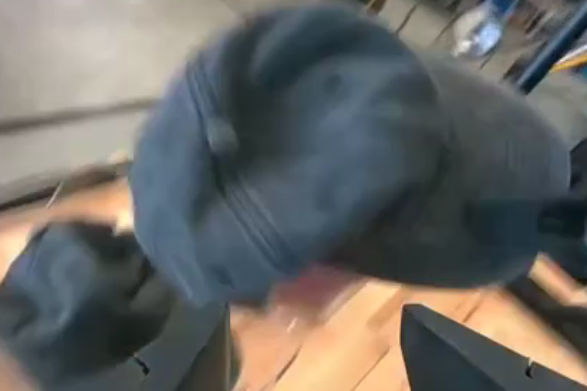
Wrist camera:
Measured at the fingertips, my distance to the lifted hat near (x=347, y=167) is 105 millimeters.
